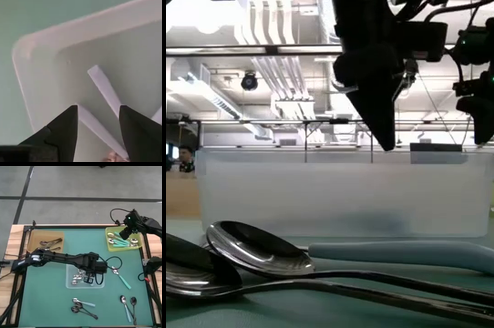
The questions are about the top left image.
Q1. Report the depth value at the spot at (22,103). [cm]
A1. 22.5

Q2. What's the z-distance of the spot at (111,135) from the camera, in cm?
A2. 19.5

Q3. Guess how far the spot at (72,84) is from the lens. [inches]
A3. 7.8

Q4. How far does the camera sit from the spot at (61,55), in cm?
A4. 19.7

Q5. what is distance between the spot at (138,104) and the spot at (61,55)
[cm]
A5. 10.6

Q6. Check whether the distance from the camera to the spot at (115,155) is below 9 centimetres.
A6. no

